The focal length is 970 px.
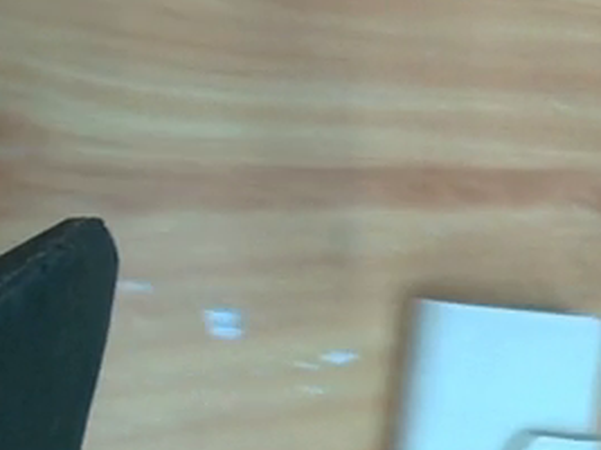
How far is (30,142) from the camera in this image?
10.52 inches

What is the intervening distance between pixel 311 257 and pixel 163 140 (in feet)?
0.196

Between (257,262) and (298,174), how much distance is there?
30 millimetres

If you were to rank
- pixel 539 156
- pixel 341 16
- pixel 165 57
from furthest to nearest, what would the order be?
pixel 539 156 > pixel 341 16 > pixel 165 57

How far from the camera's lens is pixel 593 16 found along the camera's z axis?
362 millimetres

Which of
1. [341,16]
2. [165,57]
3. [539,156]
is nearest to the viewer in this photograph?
[165,57]

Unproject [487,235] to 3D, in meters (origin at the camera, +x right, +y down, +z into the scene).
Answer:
(0.066, 0.003, 0.340)

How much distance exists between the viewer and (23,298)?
0.138 m

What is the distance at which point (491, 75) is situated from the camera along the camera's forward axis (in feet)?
1.114

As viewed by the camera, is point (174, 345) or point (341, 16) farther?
point (341, 16)

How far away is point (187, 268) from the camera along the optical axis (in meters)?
0.289

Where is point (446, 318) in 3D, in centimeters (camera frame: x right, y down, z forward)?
(4.8, 3.0, 31.3)

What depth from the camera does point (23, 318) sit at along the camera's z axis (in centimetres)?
13.8

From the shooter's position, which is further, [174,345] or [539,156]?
[539,156]

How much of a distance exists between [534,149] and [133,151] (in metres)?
0.149

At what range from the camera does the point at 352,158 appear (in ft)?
1.028

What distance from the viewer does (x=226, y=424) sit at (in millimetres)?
294

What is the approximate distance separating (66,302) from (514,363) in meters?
0.202

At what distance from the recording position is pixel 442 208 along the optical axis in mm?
330

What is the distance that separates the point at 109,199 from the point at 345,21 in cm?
9.6

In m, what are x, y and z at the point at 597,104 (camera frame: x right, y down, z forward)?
(0.115, -0.046, 0.364)

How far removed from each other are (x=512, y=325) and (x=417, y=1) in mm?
114

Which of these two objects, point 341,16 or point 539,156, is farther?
point 539,156
